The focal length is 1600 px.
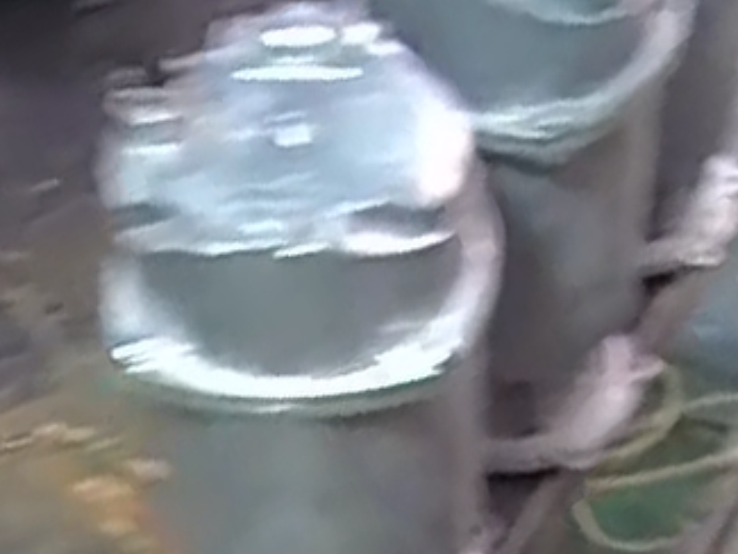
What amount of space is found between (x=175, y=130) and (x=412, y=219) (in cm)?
8.5

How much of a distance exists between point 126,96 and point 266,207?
0.067 meters

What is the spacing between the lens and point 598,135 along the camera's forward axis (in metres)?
0.637

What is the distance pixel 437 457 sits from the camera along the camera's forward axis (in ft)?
2.032

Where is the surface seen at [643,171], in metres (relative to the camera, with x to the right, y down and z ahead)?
(0.124, -0.048, 0.719)

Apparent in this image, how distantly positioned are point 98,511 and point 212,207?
0.337 metres

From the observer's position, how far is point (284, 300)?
1.788ft

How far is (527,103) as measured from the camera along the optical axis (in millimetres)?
609

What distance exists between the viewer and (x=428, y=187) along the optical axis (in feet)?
1.787

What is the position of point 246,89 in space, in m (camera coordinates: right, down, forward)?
(-0.041, -0.063, 0.547)

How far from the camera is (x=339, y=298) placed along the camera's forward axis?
0.541 metres

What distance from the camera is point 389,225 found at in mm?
514

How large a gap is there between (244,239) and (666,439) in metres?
1.450

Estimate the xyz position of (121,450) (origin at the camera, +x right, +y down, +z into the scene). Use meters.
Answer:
(-0.126, 0.089, 0.829)

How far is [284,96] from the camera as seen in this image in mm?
549

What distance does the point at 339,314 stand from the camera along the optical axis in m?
0.542

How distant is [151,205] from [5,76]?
21.99 inches
